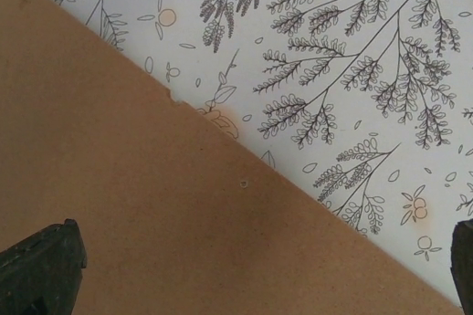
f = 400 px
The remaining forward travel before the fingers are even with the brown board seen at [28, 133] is 10.3 centimetres.
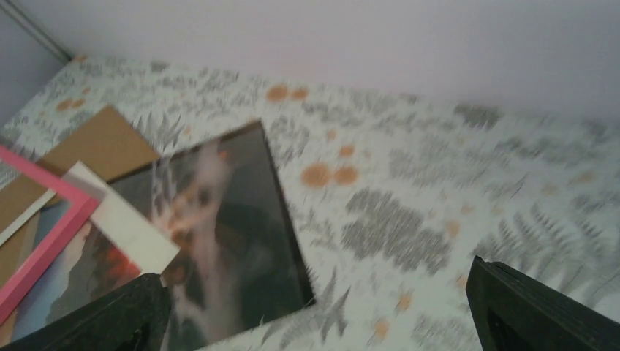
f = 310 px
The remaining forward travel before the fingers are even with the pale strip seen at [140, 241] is 27.5 centimetres.
